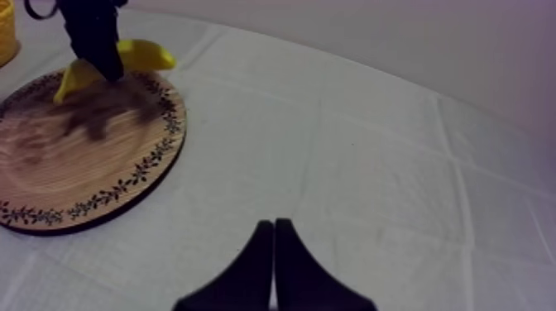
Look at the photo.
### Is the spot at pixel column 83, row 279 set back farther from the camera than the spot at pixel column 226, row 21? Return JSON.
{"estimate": false}

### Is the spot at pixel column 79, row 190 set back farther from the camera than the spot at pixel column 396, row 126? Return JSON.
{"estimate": false}

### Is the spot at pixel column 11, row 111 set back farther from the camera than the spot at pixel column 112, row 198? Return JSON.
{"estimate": true}

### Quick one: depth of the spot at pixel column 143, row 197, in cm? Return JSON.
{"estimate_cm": 29.5}

